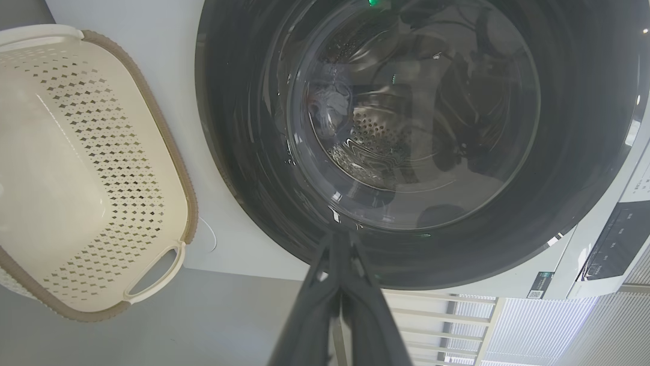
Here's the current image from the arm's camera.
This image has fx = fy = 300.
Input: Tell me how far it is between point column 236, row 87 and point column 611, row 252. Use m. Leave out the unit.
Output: 0.513
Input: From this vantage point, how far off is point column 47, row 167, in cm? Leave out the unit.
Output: 39.3
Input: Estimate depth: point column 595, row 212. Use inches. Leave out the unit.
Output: 12.9
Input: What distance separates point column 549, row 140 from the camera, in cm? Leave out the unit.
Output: 31.1
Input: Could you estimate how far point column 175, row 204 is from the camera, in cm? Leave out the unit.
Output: 45.8
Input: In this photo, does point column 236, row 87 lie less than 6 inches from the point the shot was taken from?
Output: no
